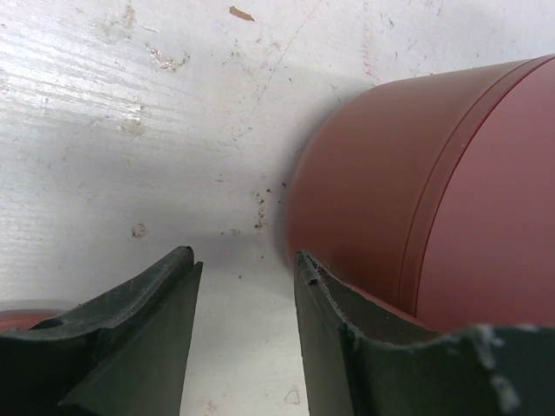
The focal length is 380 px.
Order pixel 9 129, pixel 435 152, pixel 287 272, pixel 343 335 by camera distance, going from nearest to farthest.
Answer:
pixel 343 335, pixel 435 152, pixel 9 129, pixel 287 272

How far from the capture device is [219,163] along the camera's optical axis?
0.18 m

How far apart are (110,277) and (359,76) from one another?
16.5 centimetres

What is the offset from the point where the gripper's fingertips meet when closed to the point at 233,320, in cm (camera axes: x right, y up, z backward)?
(-1.0, -4.2, -5.1)

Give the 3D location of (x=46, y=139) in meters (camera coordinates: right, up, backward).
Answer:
(-0.092, 0.027, -0.144)

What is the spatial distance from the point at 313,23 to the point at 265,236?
111mm

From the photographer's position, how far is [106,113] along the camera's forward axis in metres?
0.15

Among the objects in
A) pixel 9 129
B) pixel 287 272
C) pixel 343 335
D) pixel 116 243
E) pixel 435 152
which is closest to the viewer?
pixel 343 335

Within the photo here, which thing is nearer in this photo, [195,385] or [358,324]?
[358,324]

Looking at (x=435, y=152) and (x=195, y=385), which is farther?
(x=195, y=385)

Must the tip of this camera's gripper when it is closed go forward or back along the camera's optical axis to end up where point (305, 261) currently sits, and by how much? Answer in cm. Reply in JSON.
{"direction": "back", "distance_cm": 2.4}

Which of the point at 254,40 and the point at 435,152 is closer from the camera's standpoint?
the point at 435,152

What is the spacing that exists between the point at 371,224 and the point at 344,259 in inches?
0.78

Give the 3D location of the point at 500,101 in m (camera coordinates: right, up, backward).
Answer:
(0.063, 0.030, -0.110)

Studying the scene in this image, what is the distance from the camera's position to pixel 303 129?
0.653 ft

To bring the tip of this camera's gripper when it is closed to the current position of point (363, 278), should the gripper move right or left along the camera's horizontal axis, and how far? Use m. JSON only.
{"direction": "right", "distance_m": 0.044}

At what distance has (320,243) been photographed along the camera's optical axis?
0.521 ft

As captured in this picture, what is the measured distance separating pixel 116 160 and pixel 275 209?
0.271 ft

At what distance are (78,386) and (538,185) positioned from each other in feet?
0.35

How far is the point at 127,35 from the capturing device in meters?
0.15

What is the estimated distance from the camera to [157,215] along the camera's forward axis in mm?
170

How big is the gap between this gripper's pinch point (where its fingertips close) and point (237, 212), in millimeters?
45

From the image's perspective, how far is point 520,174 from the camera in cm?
9.8

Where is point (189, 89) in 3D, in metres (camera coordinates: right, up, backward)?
(-0.040, 0.053, -0.167)

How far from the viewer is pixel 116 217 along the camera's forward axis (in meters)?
0.16

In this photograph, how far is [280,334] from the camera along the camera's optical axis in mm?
217

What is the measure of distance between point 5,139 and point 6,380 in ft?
0.42
